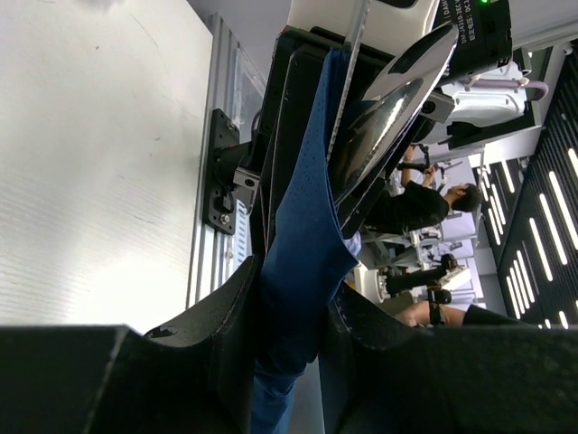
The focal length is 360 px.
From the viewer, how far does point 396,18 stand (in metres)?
0.14

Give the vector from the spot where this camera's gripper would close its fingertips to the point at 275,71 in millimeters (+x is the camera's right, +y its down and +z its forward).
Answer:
(-5, -84, 8)

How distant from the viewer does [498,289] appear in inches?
154.68

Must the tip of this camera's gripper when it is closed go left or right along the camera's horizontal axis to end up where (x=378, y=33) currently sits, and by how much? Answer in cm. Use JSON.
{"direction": "right", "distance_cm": 3.9}

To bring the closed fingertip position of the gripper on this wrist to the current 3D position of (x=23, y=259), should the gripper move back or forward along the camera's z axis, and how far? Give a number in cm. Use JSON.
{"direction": "forward", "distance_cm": 11.8}

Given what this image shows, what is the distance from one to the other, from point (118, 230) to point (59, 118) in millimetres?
114

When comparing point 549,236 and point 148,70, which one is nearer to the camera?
point 148,70

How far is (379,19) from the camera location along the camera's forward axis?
0.479ft

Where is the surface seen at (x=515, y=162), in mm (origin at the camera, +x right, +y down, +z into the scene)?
(2406, -642, 3749)

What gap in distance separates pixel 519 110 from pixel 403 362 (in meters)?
0.47

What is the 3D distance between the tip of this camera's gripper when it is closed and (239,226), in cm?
42.9

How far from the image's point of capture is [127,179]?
377 mm

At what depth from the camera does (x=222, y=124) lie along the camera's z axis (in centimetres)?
56.2

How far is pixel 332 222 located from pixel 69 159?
31.3 cm

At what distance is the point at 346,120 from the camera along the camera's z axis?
111mm

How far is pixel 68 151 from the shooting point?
1.042 feet

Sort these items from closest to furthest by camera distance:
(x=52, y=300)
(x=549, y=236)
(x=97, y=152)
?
(x=52, y=300) → (x=97, y=152) → (x=549, y=236)

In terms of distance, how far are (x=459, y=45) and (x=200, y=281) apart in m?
0.38

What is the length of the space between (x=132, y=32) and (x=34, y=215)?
0.873 ft

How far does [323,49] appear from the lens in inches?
5.61

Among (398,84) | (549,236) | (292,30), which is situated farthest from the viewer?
(549,236)

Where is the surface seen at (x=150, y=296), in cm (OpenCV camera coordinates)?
(-14.9, 7.8, 37.6)

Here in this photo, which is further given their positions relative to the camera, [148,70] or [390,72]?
[148,70]

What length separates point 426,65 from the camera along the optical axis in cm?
10.8

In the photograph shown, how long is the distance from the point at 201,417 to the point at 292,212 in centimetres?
5.7

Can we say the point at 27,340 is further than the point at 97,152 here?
No

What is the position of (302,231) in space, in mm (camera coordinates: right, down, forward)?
(3, 2, 100)
